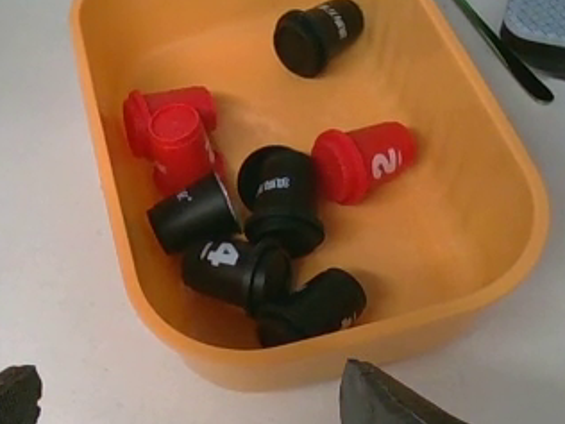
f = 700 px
Q: I'd like the distance from the camera to pixel [163, 258]. Measure in centimeters. A rough figure will do.
A: I'd say 33cm.
Q: What's the spatial distance between pixel [168, 303] and pixel [245, 279]? Measure in centimeters. A rough figure will do.
A: My estimate is 3cm.
Q: what depth is pixel [27, 220] at
Measure in centimeters. A rough figure will do.
A: The depth is 36cm.
Q: Is pixel [168, 303] nearer than 13cm to the camera or not?
A: no
Q: For my depth test, please say which of pixel [15, 86] and pixel [460, 124] is the farther object.
A: That's pixel [15, 86].
Q: Distance of pixel [245, 279] from the lens? Measure in centimeters. A rough figure will do.
A: 30cm.
Q: Measure the straight-line distance from pixel [27, 220] to pixel [163, 258]. Measure in centimeters. A rough figure will do.
A: About 8cm.
Q: What's the camera's distance to pixel [387, 380]? Measure in centimeters. A rough figure will do.
A: About 13cm.
